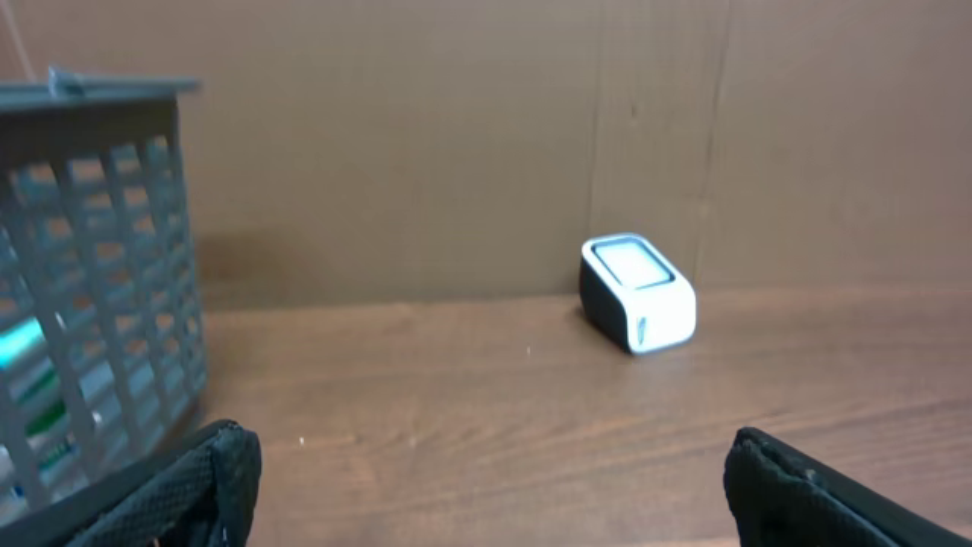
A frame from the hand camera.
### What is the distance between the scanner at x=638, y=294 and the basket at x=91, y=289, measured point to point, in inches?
That's roughly 17.5 inches.

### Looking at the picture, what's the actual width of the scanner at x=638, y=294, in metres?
My estimate is 0.119 metres.

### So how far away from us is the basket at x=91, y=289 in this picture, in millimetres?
Looks like 272 millimetres.

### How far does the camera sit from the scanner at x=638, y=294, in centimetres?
50.8 centimetres from the camera.

